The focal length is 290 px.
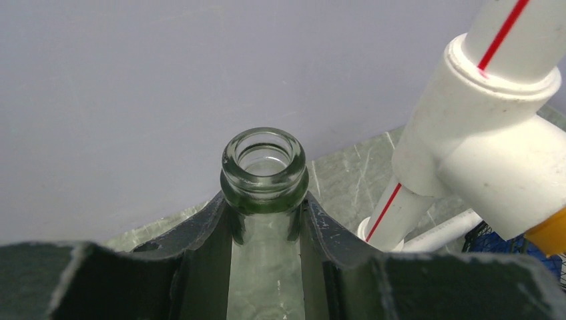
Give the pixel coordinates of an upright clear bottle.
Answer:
(265, 161)

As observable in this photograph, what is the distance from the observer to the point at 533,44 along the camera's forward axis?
0.074 m

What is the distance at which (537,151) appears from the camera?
3.34 inches

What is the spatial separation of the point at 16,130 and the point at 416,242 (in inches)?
17.29

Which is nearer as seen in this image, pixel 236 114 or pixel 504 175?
pixel 504 175

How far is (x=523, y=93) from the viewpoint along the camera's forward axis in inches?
3.19

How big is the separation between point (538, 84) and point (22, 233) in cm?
46.8

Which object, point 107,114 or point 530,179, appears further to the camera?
point 107,114

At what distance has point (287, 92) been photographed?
13.99 inches

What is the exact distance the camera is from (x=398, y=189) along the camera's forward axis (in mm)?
144

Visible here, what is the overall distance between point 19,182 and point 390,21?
43.9 cm

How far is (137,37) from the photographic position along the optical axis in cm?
24.0

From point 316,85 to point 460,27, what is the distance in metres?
0.224

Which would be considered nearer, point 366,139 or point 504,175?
point 504,175

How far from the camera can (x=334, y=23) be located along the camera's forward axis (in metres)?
0.310

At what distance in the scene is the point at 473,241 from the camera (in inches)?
14.25

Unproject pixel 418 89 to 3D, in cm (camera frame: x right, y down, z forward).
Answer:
(22.2, -11.8, 46.7)

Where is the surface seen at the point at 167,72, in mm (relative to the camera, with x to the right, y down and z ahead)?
(-110, -85, 273)
